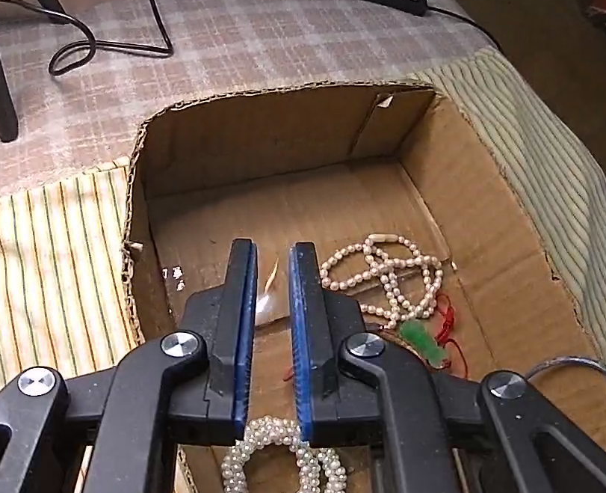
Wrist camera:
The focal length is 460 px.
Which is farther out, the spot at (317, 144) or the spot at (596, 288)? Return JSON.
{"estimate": "spot at (596, 288)"}
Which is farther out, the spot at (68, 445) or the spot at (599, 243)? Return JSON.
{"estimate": "spot at (599, 243)"}
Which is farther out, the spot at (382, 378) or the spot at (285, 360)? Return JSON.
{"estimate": "spot at (285, 360)"}
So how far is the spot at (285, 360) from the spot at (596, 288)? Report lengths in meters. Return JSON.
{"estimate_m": 0.228}
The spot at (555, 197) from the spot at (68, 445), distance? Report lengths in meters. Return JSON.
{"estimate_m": 0.335}
